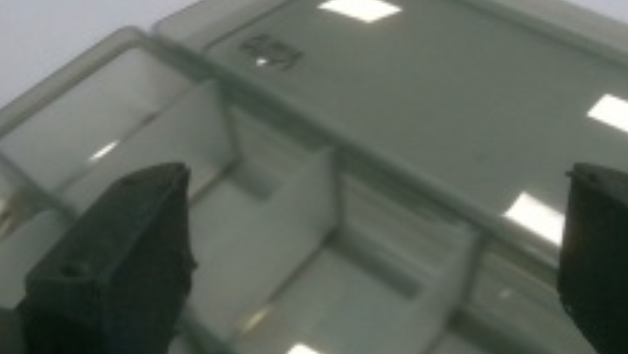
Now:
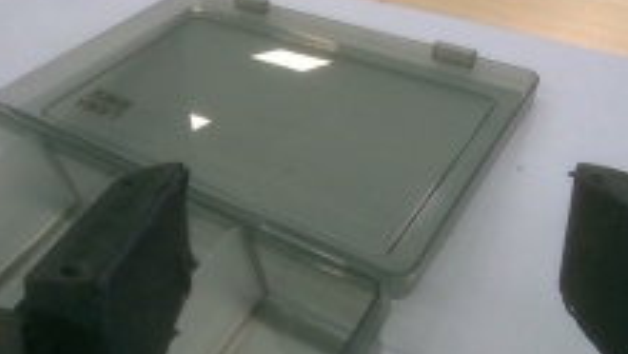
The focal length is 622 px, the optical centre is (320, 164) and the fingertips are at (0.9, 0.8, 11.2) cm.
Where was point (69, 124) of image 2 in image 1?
[232, 69]
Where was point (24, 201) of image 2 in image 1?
[189, 153]
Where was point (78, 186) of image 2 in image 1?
[242, 144]
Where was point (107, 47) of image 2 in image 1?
out of view
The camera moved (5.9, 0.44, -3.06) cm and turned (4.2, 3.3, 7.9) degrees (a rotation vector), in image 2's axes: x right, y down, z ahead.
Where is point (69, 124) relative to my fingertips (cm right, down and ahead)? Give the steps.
In image 1: (232, 69)
Lens distortion: small
Corrected for the turn = (232, 69) rotated by (-4.2, -3.3, -7.9) degrees = (187, 130)
Disparity in x = 187 − 69 = 118 px
Pixels from centre = 187 − 320 = -133 px
Depth = (focal length × move right − pixels from centre × move ahead) / disparity = (622 × 5.9 − (-133) × (-3.06)) / 118 = (3669.8 − 406.98) / 118 = 3262.82 / 118 = 27.7 cm
Right of the camera = (x − centre x) × depth / focal length = (69 − 320) × 27.7 / 622 = -11.2 cm
Down from the camera = (y − centre y) × depth / focal length = (124 − 164) × 27.7 / 622 = -1.8 cm
From the fingertips = (right, down, depth) − fingertips = (-11.2, -1.8, 27.7) − (0.9, 0.8, 11.2) = (-12.1, -2.6, 16.5) cm
Between the fingers? no
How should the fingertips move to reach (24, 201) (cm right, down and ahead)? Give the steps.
In image 1: (189, 153)
Lens distortion: small
Corrected for the turn = (189, 153) rotated by (-4.2, -3.3, -7.9) degrees = (154, 220)
Disparity in x = 154 − 24 = 130 px
Pixels from centre = 154 − 320 = -166 px
Depth = (focal length × move right − pixels from centre × move ahead) / disparity = (622 × 5.9 − (-166) × (-3.06)) / 130 = (3669.8 − 507.96) / 130 = 3161.84 / 130 = 24.3 cm
Right of the camera = (x − centre x) × depth / focal length = (24 − 320) × 24.3 / 622 = -11.6 cm
Down from the camera = (y − centre y) × depth / focal length = (201 − 164) × 24.3 / 622 = 1.4 cm
From the fingertips = (right, down, depth) − fingertips = (-11.6, 1.4, 24.3) − (0.9, 0.8, 11.2) = (-12.5, 0.6, 13.1) cm
Between the fingers? no
